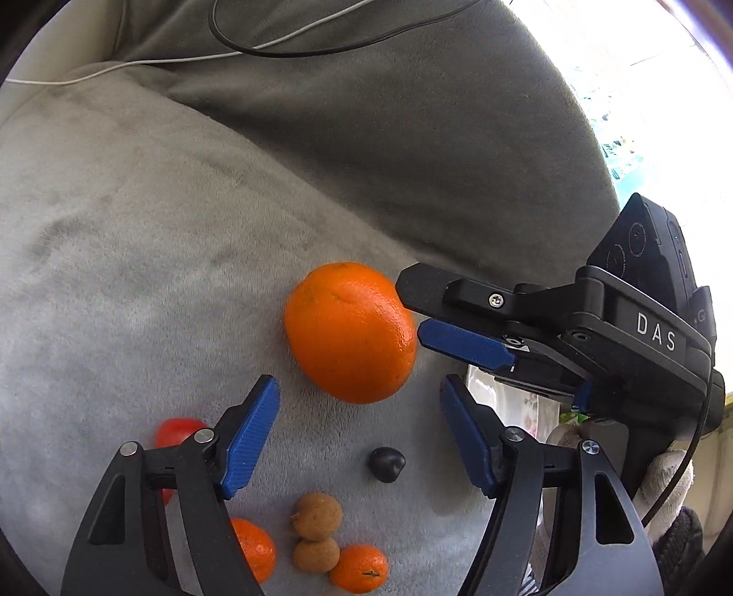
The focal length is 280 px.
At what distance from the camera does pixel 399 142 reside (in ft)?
0.662

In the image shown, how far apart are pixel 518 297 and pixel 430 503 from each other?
18.9 cm

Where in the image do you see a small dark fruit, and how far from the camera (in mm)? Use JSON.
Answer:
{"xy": [387, 463], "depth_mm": 168}

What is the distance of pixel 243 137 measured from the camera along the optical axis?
170mm

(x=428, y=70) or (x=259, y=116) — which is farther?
(x=259, y=116)

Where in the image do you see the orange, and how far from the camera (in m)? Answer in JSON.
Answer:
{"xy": [350, 332], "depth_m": 0.145}

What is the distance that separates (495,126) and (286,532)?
0.311m

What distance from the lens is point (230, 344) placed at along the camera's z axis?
0.138 metres

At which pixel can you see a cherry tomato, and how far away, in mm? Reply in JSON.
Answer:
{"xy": [176, 428], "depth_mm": 99}

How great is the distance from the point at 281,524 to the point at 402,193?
28.1cm

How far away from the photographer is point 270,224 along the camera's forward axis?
6.66 inches

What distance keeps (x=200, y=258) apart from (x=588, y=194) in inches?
12.58

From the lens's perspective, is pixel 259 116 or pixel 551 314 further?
pixel 259 116

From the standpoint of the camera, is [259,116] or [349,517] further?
[259,116]

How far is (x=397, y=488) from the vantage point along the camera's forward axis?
178 mm

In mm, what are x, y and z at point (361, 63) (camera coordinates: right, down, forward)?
(0, -177, 151)

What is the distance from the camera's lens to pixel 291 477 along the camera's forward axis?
0.136m

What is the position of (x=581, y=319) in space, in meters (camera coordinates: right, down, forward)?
(0.082, 0.005, 0.082)

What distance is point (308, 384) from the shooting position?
16.1cm

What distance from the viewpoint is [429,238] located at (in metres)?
0.294
